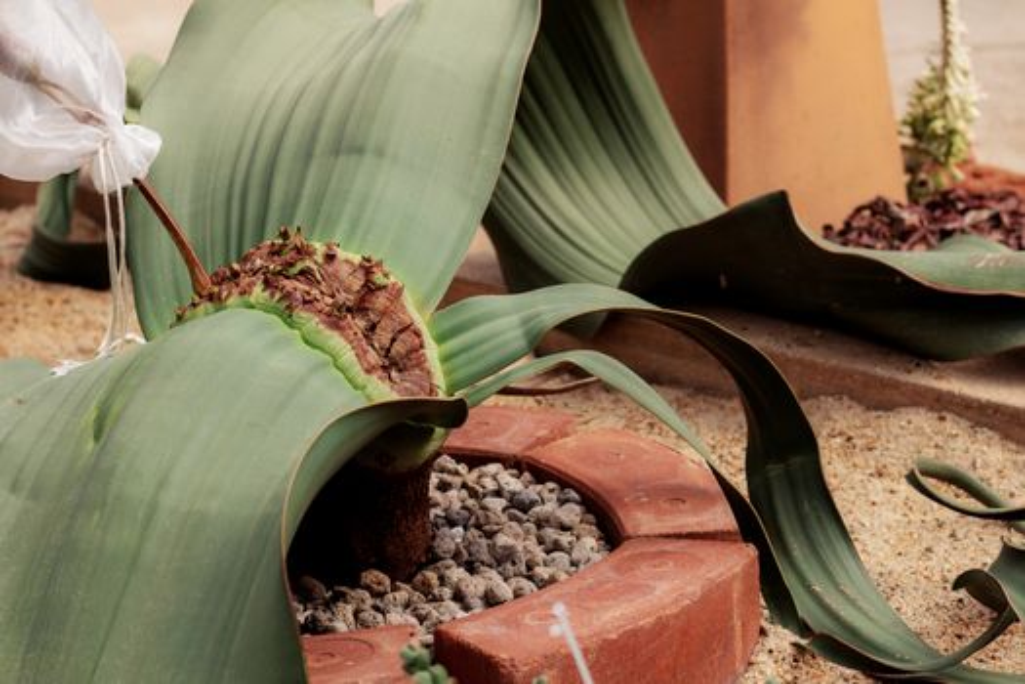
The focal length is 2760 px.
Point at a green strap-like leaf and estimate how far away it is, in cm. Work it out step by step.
Position in the image: (967, 487)
Opposite edges: (912, 470), (1024, 520)
Size in pixels = √((1024 - 912)² + (520 - 470)²) = 123 px
Actual size ≈ 9.2 cm
Distance from the camera = focal length · actual size / size in pixels = 2760 · 9.2 / 123 = 206.4 cm
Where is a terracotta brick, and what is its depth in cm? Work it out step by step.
Position in the image: (641, 485)
Opposite edges: (535, 448), (738, 532)
Size in pixels = √((738 - 535)² + (532 - 448)²) = 220 px
Actual size ≈ 16.3 cm
Distance from the camera = focal length · actual size / size in pixels = 2760 · 16.3 / 220 = 204.5 cm
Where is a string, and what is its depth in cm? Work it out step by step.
Position in the image: (114, 264)
Opposite edges: (108, 137), (108, 354)
Size in pixels = 354 - 137 = 217 px
Actual size ≈ 15.0 cm
Distance from the camera = focal length · actual size / size in pixels = 2760 · 15.0 / 217 = 190.8 cm
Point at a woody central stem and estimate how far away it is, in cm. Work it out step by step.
Position in the image: (176, 237)
Opposite edges: (141, 178), (205, 290)
Size in pixels = √((205 - 141)² + (290 - 178)²) = 129 px
Actual size ≈ 8.5 cm
Distance from the camera = focal length · actual size / size in pixels = 2760 · 8.5 / 129 = 181.9 cm
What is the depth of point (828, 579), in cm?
202.4
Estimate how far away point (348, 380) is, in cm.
172.8
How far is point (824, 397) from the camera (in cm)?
261.3
